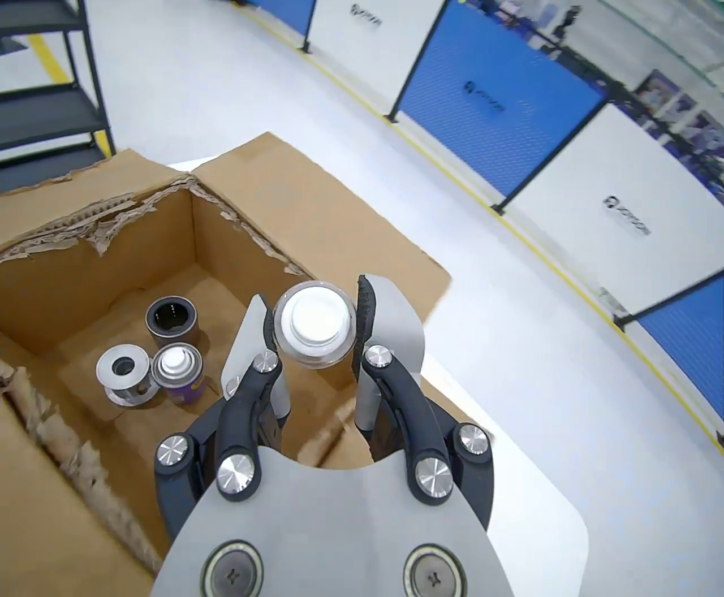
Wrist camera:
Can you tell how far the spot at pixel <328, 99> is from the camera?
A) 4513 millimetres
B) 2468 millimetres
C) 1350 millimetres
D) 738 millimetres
B) 2468 millimetres
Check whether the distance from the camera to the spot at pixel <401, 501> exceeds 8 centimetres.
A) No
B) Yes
A) No
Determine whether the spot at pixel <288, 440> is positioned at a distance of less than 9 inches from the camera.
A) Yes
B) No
B) No
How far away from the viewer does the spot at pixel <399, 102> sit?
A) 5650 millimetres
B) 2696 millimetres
B) 2696 millimetres
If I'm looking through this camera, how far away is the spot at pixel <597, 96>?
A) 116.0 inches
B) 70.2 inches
B) 70.2 inches
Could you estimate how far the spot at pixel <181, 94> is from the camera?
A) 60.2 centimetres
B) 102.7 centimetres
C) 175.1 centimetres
C) 175.1 centimetres
